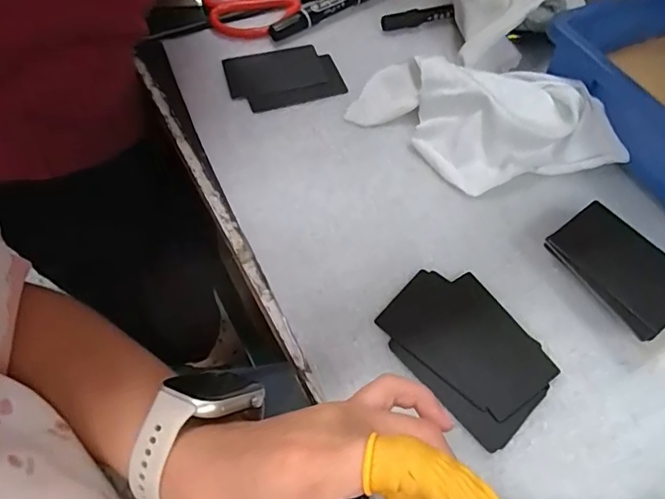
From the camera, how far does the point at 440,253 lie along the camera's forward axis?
0.353 m

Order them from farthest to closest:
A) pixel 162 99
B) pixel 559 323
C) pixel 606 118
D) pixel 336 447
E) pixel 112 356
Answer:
pixel 162 99 > pixel 606 118 > pixel 559 323 > pixel 112 356 > pixel 336 447

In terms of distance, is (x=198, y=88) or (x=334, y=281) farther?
(x=198, y=88)

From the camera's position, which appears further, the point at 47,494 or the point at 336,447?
the point at 47,494

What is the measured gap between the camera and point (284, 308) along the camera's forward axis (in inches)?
13.14

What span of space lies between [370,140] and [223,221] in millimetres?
134

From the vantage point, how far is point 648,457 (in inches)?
11.23

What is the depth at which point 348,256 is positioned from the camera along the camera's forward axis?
35.1 cm

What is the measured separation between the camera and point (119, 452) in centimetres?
24.3

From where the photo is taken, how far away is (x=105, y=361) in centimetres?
27.3

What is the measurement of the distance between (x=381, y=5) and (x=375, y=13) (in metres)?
0.013

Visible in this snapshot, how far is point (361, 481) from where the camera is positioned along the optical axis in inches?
6.96

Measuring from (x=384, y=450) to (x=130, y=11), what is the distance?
360mm

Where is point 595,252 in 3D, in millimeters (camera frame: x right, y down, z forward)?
(174, 2, 329)

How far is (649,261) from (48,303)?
0.376 meters

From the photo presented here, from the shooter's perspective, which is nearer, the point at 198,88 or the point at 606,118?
the point at 606,118

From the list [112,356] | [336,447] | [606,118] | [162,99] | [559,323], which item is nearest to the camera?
[336,447]

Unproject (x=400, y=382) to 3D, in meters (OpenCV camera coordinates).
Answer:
(0.032, 0.062, 0.235)

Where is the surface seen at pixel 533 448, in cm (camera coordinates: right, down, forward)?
(11.6, 11.4, 28.9)

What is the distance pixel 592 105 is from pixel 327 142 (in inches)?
8.10

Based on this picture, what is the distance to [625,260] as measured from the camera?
12.84 inches

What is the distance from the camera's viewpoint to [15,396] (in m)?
0.234

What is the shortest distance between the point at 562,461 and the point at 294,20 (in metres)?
0.412
